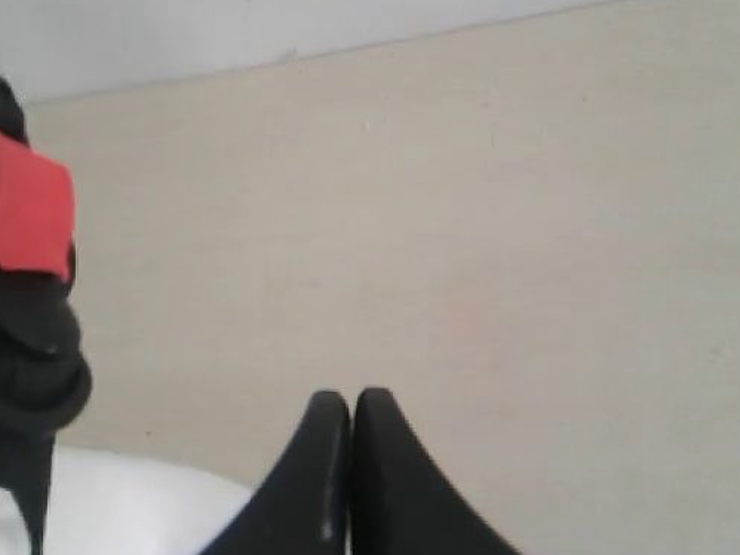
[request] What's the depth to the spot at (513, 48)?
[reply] 0.583m
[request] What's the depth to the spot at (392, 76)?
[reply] 0.599m
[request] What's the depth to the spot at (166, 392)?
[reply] 0.484m
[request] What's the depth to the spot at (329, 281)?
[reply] 0.502m
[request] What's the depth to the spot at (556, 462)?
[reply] 0.402m
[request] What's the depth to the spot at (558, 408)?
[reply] 0.417m
